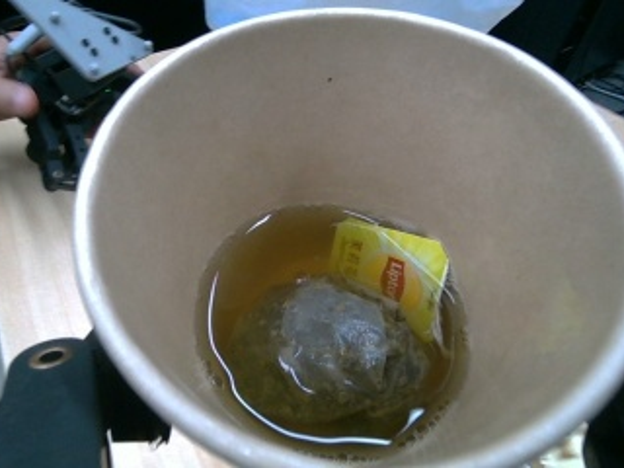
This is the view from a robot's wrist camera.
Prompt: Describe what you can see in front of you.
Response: I'm looking down into a large cup holding some brownish liquid, with a soaked tea bag and its tag inside. The cup is above a light tabletop, and at the upper left there are fingers next to a black and grey mechanical device. Some dark items are also visible around the edges of the view.

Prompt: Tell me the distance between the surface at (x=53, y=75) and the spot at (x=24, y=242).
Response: 12.8 cm.

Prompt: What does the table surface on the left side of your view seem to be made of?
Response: Light-coloured wood

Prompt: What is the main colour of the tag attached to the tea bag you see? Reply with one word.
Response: Yellow

